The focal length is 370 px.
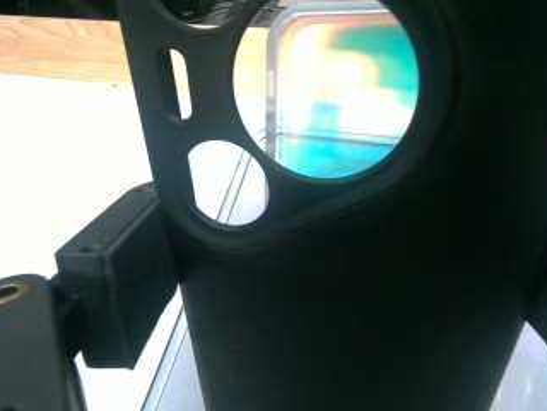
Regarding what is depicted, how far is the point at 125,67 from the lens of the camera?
33.1cm

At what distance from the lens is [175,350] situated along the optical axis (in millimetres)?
173

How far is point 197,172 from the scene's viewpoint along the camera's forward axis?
22.5 cm

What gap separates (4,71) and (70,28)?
0.238 ft

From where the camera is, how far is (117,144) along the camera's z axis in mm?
250

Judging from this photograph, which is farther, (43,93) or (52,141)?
(43,93)

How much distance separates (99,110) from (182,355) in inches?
7.34

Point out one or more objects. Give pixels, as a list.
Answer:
- black case (352, 283)
- clear tray (178, 381)

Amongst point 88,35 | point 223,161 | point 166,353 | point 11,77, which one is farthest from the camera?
point 88,35

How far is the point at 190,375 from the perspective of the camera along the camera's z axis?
0.166 metres

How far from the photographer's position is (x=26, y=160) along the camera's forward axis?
0.854 feet

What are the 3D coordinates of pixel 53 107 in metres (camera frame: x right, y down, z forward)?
(-0.160, -0.072, 0.284)

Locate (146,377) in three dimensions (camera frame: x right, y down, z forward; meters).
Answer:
(-0.056, 0.077, 0.170)

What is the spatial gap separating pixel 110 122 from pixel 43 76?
138mm

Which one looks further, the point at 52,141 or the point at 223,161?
the point at 52,141

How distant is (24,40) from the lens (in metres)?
0.383

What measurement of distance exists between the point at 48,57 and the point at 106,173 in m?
0.199

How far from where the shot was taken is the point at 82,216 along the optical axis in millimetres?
225
